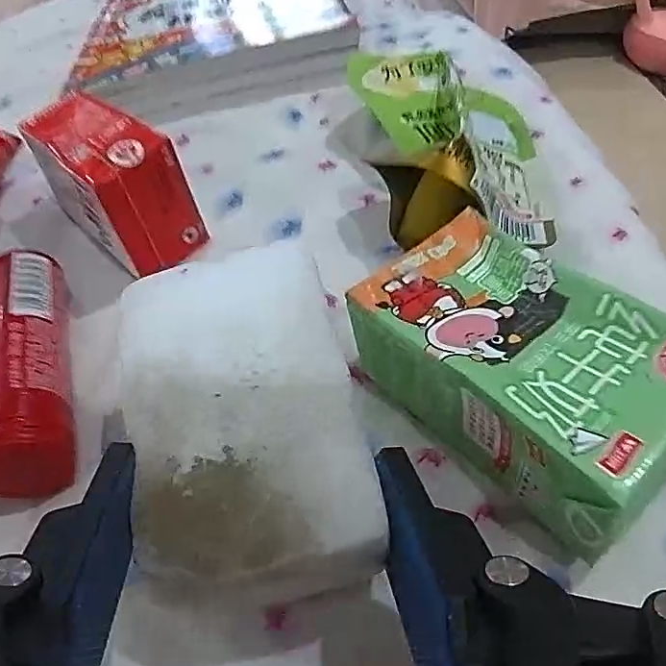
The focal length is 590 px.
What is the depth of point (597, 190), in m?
0.181
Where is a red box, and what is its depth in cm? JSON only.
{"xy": [115, 185], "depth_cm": 18.2}
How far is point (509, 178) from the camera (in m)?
0.189
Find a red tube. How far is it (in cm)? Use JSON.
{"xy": [19, 378], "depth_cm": 15.8}
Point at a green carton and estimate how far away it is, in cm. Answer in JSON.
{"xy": [529, 387], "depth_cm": 10.9}
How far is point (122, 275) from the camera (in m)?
0.215
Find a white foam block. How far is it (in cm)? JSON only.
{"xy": [240, 397], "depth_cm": 11.2}
